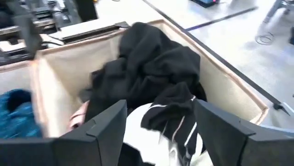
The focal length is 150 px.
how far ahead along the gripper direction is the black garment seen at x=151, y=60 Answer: 5.1 in
